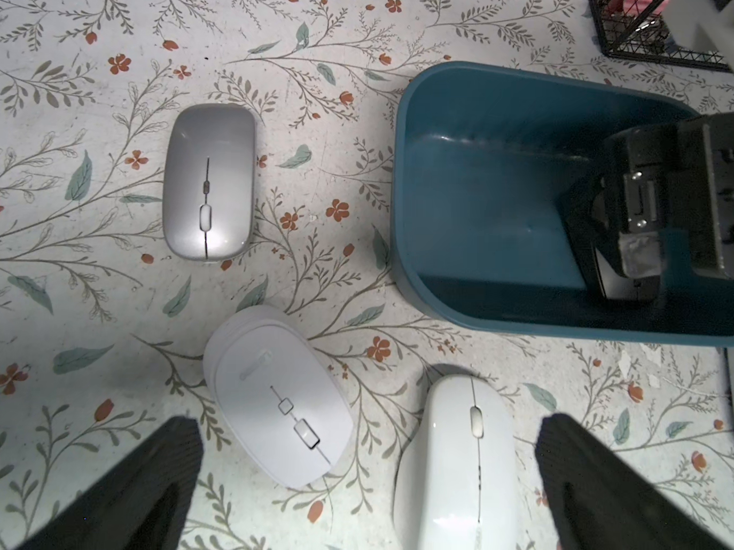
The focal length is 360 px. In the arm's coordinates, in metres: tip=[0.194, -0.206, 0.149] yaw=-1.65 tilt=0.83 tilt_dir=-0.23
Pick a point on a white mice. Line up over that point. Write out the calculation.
White mice: pixel (277, 397)
Going straight down, the gripper lands at: (329, 398)
Offset right in the picture ≈ -0.029 m
Offset up in the picture ≈ 0.002 m
Picture right, in the arm's axes = (cos(yaw), sin(yaw)) = (cos(-1.65), sin(-1.65)) = (-0.079, -0.997)
Picture up, in the arm's axes = (-sin(yaw), cos(yaw)) = (0.997, -0.079)
Move = offset right × picture right + offset up × picture up = -0.029 × (-0.079, -0.997) + 0.002 × (0.997, -0.079) = (0.004, 0.029) m
New position = tip + move = (0.194, -0.206) + (0.004, 0.029) = (0.198, -0.177) m
Length of the move = √(0.004² + 0.029²) = 0.029 m
Already lined up (within 0.02 m)? 0.029 ≥ 0.02, so no
